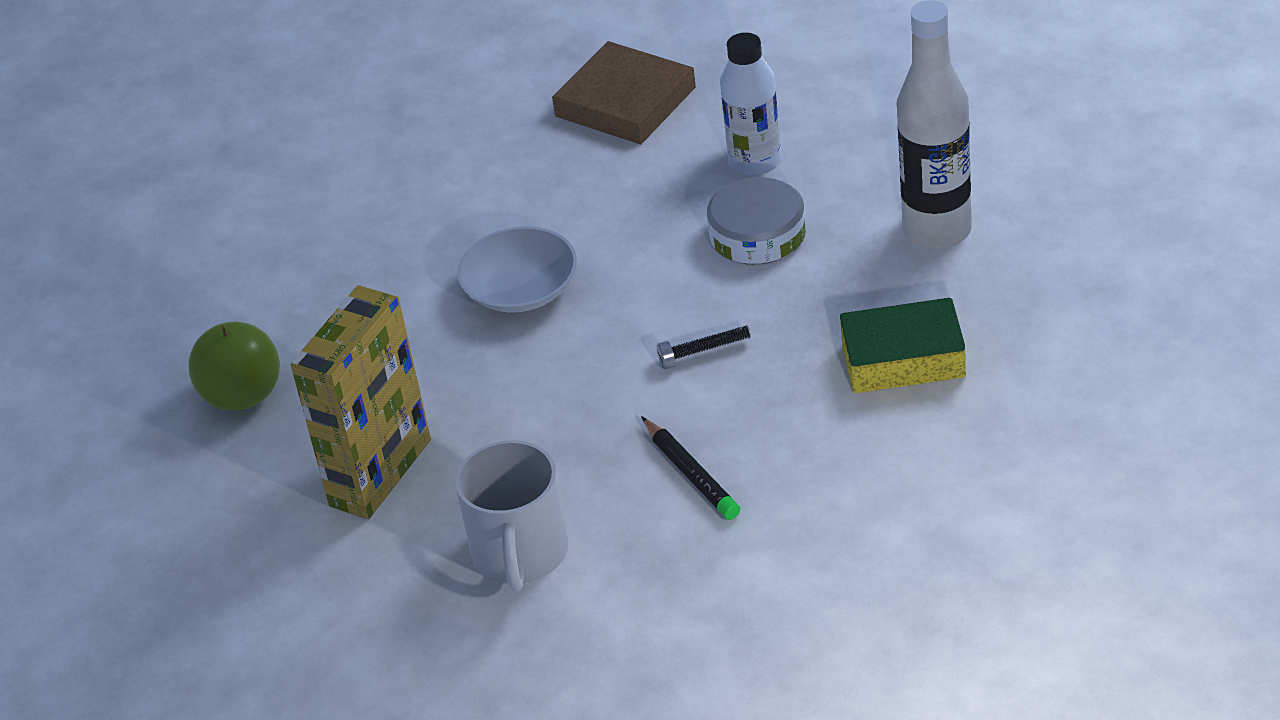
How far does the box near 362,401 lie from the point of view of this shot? 204 centimetres.
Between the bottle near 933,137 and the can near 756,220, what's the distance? 18 centimetres.
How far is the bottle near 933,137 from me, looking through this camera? 218 centimetres.
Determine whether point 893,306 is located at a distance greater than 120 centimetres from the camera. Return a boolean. True
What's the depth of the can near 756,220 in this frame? 227 centimetres.
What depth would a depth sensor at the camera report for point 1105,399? 211 centimetres.
